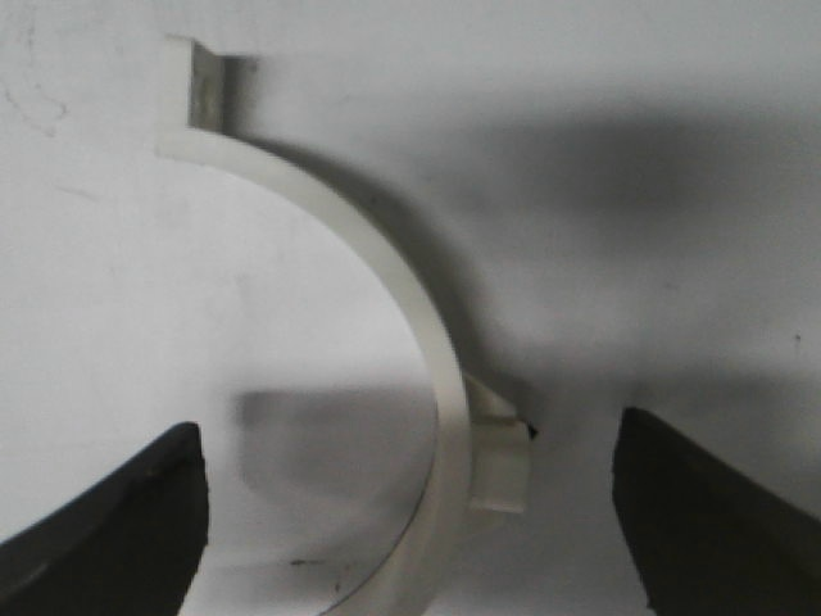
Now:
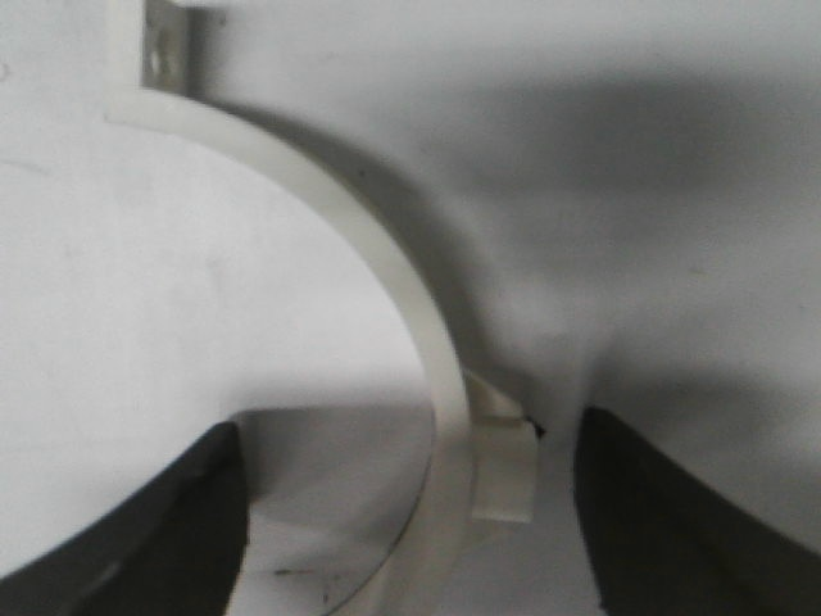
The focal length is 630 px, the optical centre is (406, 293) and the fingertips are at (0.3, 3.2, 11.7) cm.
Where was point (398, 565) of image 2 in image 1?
[404, 554]
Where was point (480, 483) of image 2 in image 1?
[478, 476]
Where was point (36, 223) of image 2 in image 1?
[85, 244]
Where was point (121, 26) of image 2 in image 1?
[171, 75]
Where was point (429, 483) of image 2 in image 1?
[433, 475]
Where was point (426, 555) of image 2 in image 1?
[430, 540]
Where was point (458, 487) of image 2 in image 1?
[459, 478]
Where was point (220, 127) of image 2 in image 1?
[250, 159]
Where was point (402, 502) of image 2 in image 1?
[408, 493]
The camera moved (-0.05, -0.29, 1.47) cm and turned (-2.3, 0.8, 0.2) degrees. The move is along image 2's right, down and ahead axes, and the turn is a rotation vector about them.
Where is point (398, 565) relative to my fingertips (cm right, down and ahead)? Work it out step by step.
Same point in image 1: (404, 554)
Lens distortion: small
Corrected for the turn = (404, 554) rotated by (2.3, -0.8, -0.2) degrees = (396, 525)
Parallax in y = 525 - 565 = -40 px
Pixels from centre = 525 - 293 = 232 px
Depth = (focal length × move down - pixels from centre × move ahead) / parallax = (630 × (-0.29) - 232 × 1.47) / (-40) = (-182.7 - 341.04) / (-40) = -523.74 / (-40) = 13.1 cm
Right of the camera = (x - centre x) × depth / focal length = (398 - 406) × 13.1 / 630 = -0.2 cm
Down from the camera = (y - centre y) × depth / focal length = (565 - 293) × 13.1 / 630 = 5.7 cm
Offset = (right, down, depth) - fingertips = (-0.2, 5.7, 13.1) - (0.3, 3.2, 11.7) = (-0.5, 2.5, 1.4) cm
Is that point where the fingertips would close? no
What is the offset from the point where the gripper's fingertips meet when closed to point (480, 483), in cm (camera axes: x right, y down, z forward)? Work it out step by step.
Same point in image 1: (478, 476)
Lens distortion: small
Corrected for the turn = (478, 476) rotated by (2.3, -0.8, -0.2) degrees = (469, 448)
Parallax in y = 448 - 483 = -35 px
Pixels from centre = 448 - 293 = 155 px
Depth = (focal length × move down - pixels from centre × move ahead) / parallax = (630 × (-0.29) - 155 × 1.47) / (-35) = (-182.7 - 227.85) / (-35) = -410.55 / (-35) = 11.7 cm
Right of the camera = (x - centre x) × depth / focal length = (480 - 406) × 11.7 / 630 = 1.4 cm
Down from the camera = (y - centre y) × depth / focal length = (483 - 293) × 11.7 / 630 = 3.5 cm
Offset = (right, down, depth) - fingertips = (1.4, 3.5, 11.7) - (0.3, 3.2, 11.7) = (1.1, 0.3, 0.0) cm
Is that point where the fingertips would close? yes
